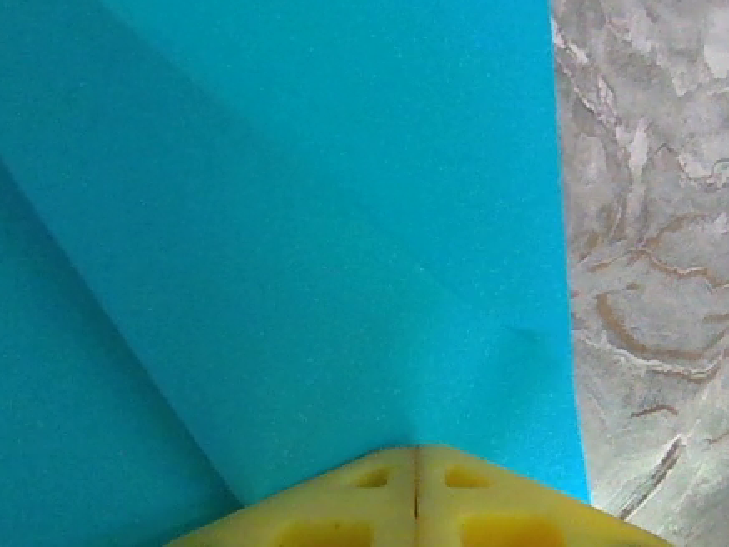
**Question:** What is the distance between pixel (334, 55) and pixel (651, 412), measured point to point? Report lengths in m.
**Answer:** approximately 0.101 m

**Question:** Is pixel (651, 412) in front of pixel (242, 29), as seen from the camera?
**Answer:** no

**Question:** For this image, determine the depth of pixel (509, 64). Report lengths in m.
**Answer:** approximately 0.088 m

**Question:** Find the distance between pixel (334, 55) and the camera. Report lengths in m.
**Answer:** approximately 0.073 m

